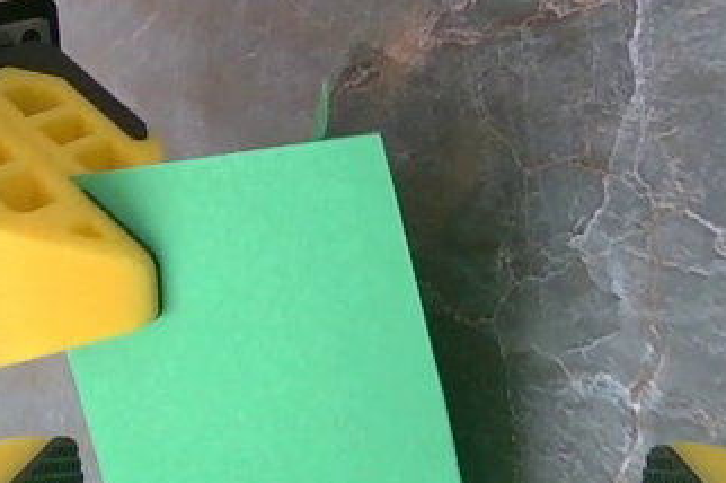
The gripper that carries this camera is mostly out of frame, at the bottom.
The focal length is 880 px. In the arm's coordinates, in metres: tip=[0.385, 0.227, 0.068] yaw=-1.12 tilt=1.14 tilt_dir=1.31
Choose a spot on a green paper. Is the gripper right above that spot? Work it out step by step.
Green paper: at (271, 427)
Going straight down, the gripper lands at: (675, 443)
Offset right in the image ≈ -0.063 m
Offset up in the image ≈ -0.003 m
Image right, in the arm's axes = (cos(yaw), sin(yaw)) = (cos(-1.12), sin(-1.12)) = (0.436, -0.900)
Image up, in the arm's axes = (-sin(yaw), cos(yaw)) = (0.900, 0.436)
Move = offset right × image right + offset up × image up = -0.063 × (0.436, -0.900) + (-0.003) × (0.900, 0.436) = (-0.030, 0.055) m
Goal = tip + move = (0.385, 0.227) + (-0.030, 0.055) = (0.355, 0.282) m
Distance to move = √((-0.030)² + 0.055²) = 0.063 m
Lined up (within 0.02 m)? 0.063 ≥ 0.02, so no
